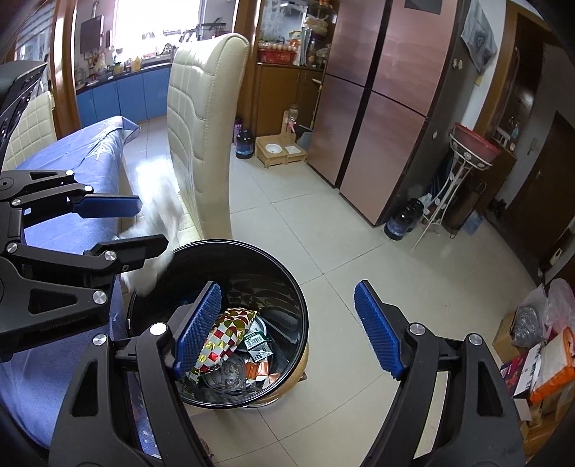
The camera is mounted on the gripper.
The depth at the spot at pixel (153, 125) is 227 cm.
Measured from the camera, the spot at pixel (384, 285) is 111 cm away.
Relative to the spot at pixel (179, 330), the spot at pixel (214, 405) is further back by 9 cm.
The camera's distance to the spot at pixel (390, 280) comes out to 114 cm.
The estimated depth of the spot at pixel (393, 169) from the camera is 112 cm.
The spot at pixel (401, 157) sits 105 cm from the camera.
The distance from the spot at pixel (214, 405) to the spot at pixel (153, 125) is 310 cm.
